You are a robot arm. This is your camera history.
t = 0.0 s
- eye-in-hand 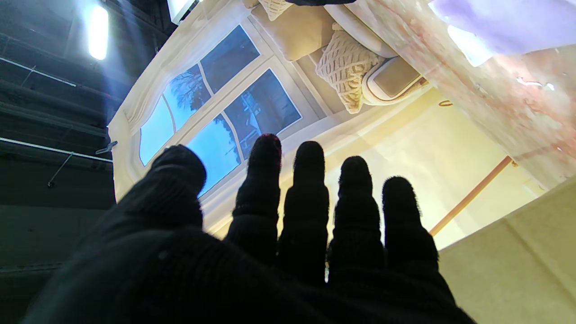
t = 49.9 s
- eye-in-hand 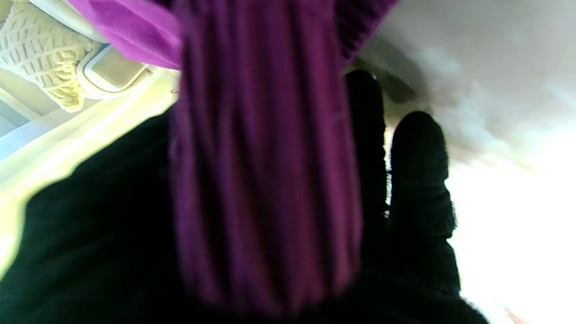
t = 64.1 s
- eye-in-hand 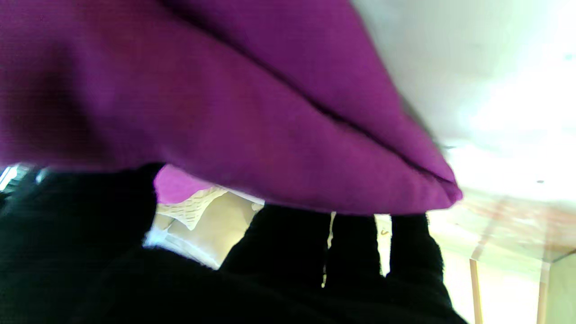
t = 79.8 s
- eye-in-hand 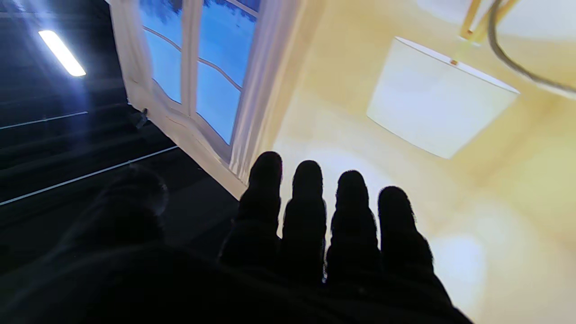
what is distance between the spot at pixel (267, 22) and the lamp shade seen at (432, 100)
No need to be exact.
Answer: approximately 39cm
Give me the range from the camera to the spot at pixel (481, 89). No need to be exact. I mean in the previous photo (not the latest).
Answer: approximately 6cm
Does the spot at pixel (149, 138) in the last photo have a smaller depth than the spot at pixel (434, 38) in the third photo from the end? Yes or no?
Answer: no
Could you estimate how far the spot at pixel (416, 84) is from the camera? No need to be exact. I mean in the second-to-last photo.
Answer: approximately 7cm
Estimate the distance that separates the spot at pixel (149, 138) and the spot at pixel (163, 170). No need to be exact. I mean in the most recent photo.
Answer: approximately 61cm
